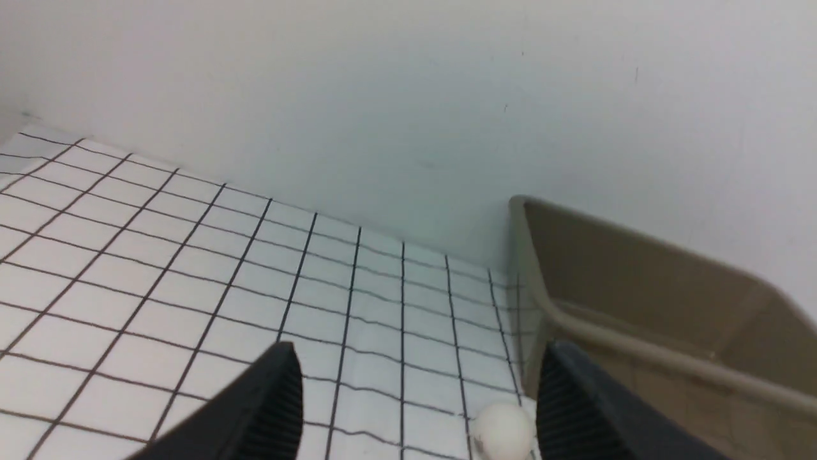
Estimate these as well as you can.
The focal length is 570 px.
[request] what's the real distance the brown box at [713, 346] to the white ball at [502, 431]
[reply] 360 mm
